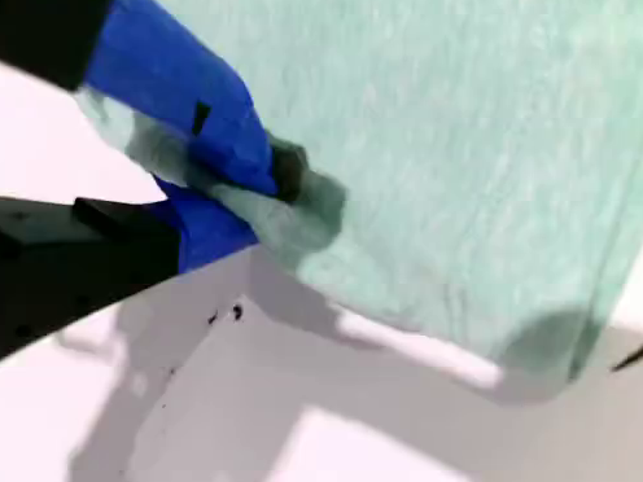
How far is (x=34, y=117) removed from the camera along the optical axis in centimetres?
16.3

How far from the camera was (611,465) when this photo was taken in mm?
88

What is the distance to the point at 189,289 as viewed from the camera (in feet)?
0.434

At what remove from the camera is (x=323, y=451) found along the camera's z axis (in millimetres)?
112

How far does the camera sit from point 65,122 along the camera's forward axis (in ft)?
0.513
